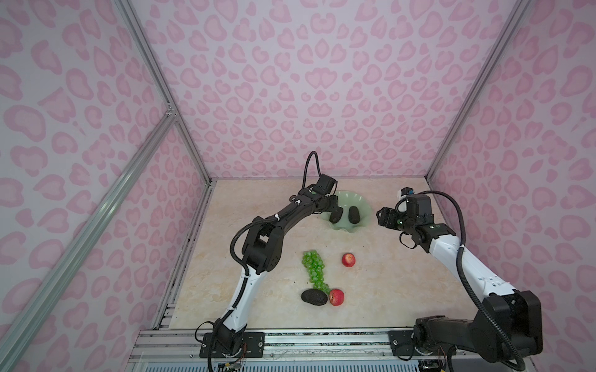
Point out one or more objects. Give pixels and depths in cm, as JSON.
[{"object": "aluminium corner post", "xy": [474, 92], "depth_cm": 89.1}]
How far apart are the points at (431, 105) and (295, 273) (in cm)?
88.4
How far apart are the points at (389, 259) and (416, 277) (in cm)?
11.6
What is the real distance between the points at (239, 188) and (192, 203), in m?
0.23
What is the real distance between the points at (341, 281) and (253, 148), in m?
0.72
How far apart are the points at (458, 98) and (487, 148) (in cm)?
23.2
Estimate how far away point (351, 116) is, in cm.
99.8
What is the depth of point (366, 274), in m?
0.90
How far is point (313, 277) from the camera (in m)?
0.86
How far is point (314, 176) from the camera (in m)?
1.26
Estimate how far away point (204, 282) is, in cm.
88.8
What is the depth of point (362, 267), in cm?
91.6
